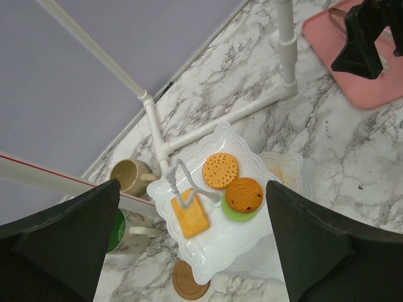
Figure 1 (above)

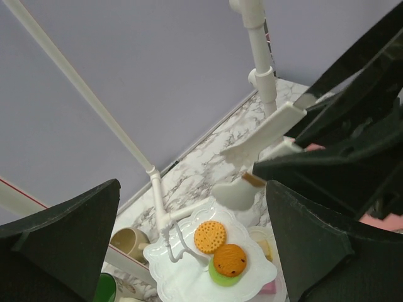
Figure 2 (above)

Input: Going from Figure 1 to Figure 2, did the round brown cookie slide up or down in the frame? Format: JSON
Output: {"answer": "down"}
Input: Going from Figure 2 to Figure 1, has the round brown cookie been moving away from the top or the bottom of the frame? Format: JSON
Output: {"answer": "the bottom"}
